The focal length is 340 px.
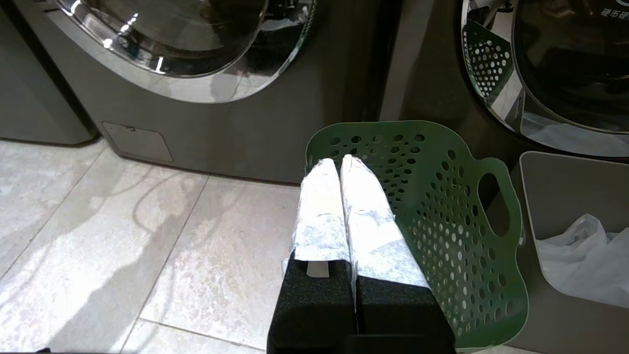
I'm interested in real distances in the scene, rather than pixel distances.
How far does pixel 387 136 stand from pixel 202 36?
1.265 feet

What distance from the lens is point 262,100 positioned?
27.90 inches

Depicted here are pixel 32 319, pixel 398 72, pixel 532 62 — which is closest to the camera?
pixel 532 62

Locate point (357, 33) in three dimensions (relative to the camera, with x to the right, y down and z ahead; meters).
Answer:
(0.070, -0.238, 0.574)

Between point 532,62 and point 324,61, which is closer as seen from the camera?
point 532,62

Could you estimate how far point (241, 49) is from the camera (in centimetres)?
61.7

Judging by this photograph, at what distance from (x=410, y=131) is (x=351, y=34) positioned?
0.207m

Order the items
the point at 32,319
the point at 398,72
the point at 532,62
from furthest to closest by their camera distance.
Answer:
the point at 32,319
the point at 398,72
the point at 532,62

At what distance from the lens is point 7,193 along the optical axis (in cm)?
91.3

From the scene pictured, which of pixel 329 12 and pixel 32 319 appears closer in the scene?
pixel 329 12

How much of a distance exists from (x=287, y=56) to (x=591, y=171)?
0.574m

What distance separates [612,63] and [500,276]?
0.335 m

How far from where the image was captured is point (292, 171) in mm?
892

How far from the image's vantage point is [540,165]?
61.8 cm

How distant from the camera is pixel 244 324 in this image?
72.0cm

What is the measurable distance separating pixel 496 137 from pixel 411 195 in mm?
220

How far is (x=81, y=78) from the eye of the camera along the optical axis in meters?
0.755

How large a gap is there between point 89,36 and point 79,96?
0.242 metres

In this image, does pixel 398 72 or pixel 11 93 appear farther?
pixel 11 93

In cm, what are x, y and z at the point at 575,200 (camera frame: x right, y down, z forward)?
(50.8, 4.6, 66.8)

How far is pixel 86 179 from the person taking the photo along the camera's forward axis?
37.37 inches

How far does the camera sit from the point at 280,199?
92.3 cm

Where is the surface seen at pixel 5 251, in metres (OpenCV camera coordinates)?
(-0.745, 0.179, 0.809)
